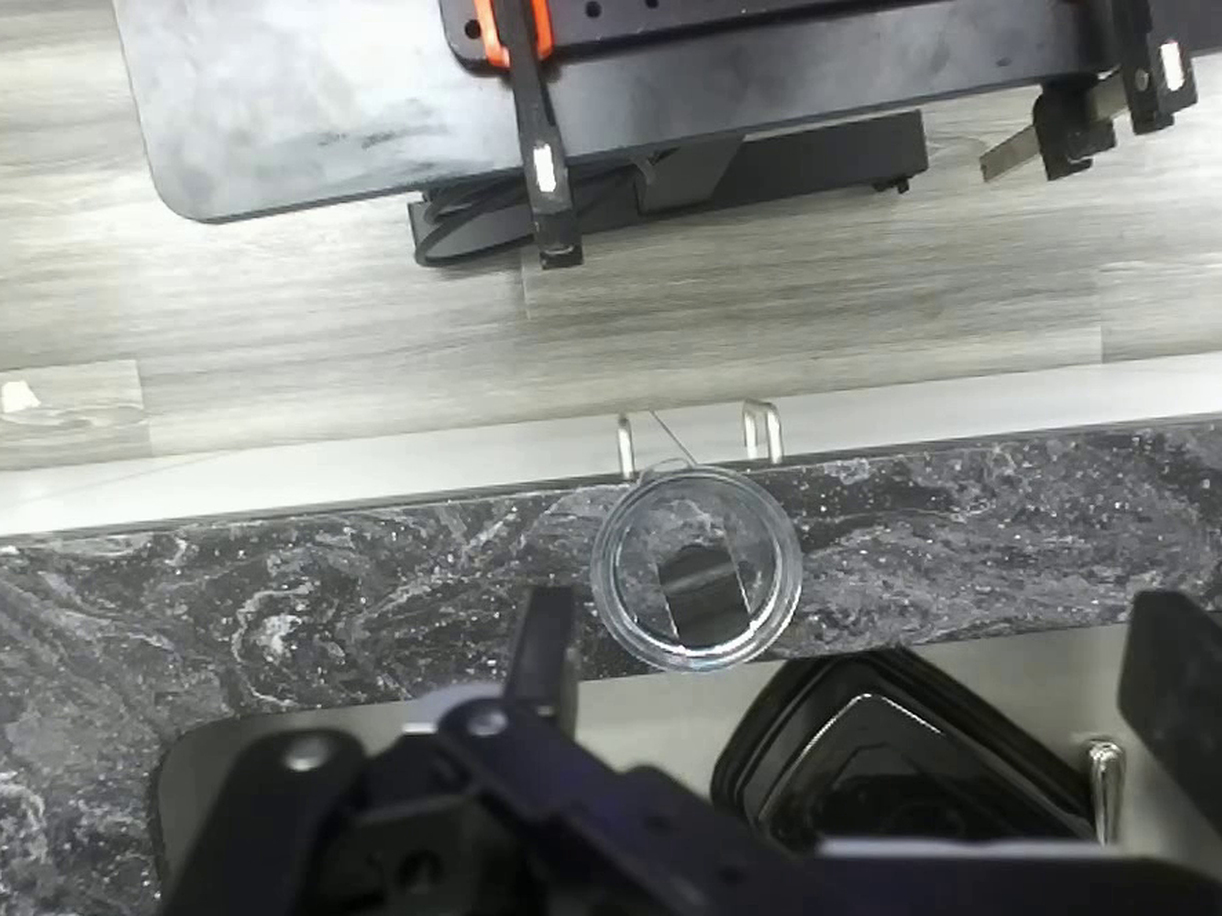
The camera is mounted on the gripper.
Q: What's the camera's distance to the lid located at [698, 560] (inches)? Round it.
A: Approximately 17 inches.
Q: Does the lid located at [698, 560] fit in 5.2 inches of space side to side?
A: Yes.
